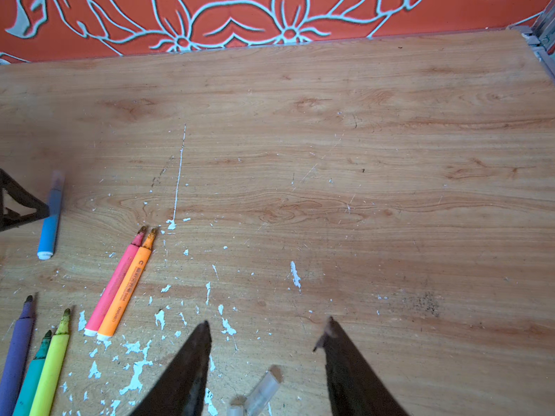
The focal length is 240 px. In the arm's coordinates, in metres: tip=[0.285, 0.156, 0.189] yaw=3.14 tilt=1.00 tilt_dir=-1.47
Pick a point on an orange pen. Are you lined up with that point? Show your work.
Orange pen: pixel (114, 314)
Spot straight below the gripper: (291, 339)
Gap right in the picture ≈ -0.195 m
Gap up in the picture ≈ 0.024 m
Picture right, in the arm's axes = (cos(yaw), sin(yaw)) = (cos(3.14), sin(3.14)) = (-1.000, 0.002)
Picture up, in the arm's axes = (-sin(yaw), cos(yaw)) = (-0.002, -1.000)
Move = gap right * picture right + gap up * picture up = -0.195 * (-1.000, 0.002) + 0.024 * (-0.002, -1.000) = (0.195, -0.024) m
Goal = tip + move = (0.285, 0.156) + (0.195, -0.024) = (0.480, 0.132) m
Distance to move = sqrt(0.195^2 + (-0.024)^2) = 0.196 m
Lined up (within 0.02 m)? 0.196 >= 0.02, so no
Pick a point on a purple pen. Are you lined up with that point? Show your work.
Purple pen: pixel (15, 362)
Spot straight below the gripper: (291, 339)
Gap right in the picture ≈ -0.297 m
Gap up in the picture ≈ -0.018 m
Picture right, in the arm's axes = (cos(yaw), sin(yaw)) = (cos(3.14), sin(3.14)) = (-1.000, 0.002)
Picture up, in the arm's axes = (-sin(yaw), cos(yaw)) = (-0.002, -1.000)
Move = gap right * picture right + gap up * picture up = -0.297 * (-1.000, 0.002) + (-0.018) * (-0.002, -1.000) = (0.297, 0.017) m
Goal = tip + move = (0.285, 0.156) + (0.297, 0.017) = (0.582, 0.173) m
Distance to move = sqrt(0.297^2 + 0.017^2) = 0.297 m
Lined up (within 0.02 m)? 0.297 >= 0.02, so no
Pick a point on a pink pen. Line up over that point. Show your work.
Pink pen: pixel (118, 274)
Spot straight below the gripper: (291, 339)
Gap right in the picture ≈ -0.201 m
Gap up in the picture ≈ 0.065 m
Picture right, in the arm's axes = (cos(yaw), sin(yaw)) = (cos(3.14), sin(3.14)) = (-1.000, 0.002)
Picture up, in the arm's axes = (-sin(yaw), cos(yaw)) = (-0.002, -1.000)
Move = gap right * picture right + gap up * picture up = -0.201 * (-1.000, 0.002) + 0.065 * (-0.002, -1.000) = (0.201, -0.065) m
Goal = tip + move = (0.285, 0.156) + (0.201, -0.065) = (0.486, 0.091) m
Distance to move = sqrt(0.201^2 + (-0.065)^2) = 0.211 m
Lined up already (within 0.02 m)? 0.211 >= 0.02, so no
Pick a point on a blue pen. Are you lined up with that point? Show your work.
Blue pen: pixel (50, 223)
Spot straight below the gripper: (291, 339)
Gap right in the picture ≈ -0.326 m
Gap up in the picture ≈ 0.135 m
Picture right, in the arm's axes = (cos(yaw), sin(yaw)) = (cos(3.14), sin(3.14)) = (-1.000, 0.002)
Picture up, in the arm's axes = (-sin(yaw), cos(yaw)) = (-0.002, -1.000)
Move = gap right * picture right + gap up * picture up = -0.326 * (-1.000, 0.002) + 0.135 * (-0.002, -1.000) = (0.326, -0.136) m
Goal = tip + move = (0.285, 0.156) + (0.326, -0.136) = (0.611, 0.020) m
Distance to move = sqrt(0.326^2 + (-0.136)^2) = 0.353 m
Lined up (within 0.02 m)? 0.353 >= 0.02, so no
